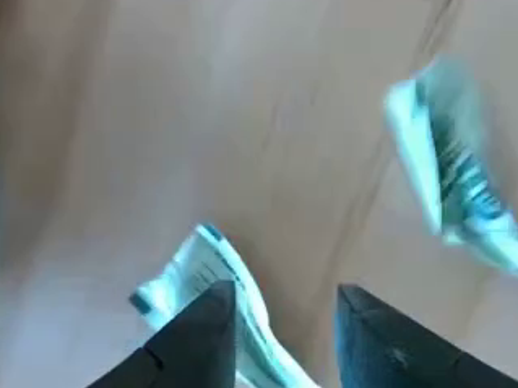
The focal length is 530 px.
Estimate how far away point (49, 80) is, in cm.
13.4
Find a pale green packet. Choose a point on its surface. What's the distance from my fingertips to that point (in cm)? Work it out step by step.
Where the fingertips would meet: at (292, 312), depth ≈ 11.0 cm
Pale green packet: at (432, 103), depth ≈ 13.3 cm
Ahead = object depth − fingertip depth = 13.3 − 11.0 = 2.3 cm
Right of the fingertips ≈ 3.8 cm
Down from the fingertips ≈ -4.9 cm
Total distance = √(ahead² + right² + down²) = √(2.3² + 3.8² + (-4.9)²) = 6.6 cm
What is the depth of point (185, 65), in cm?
13.3
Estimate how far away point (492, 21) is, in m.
0.131
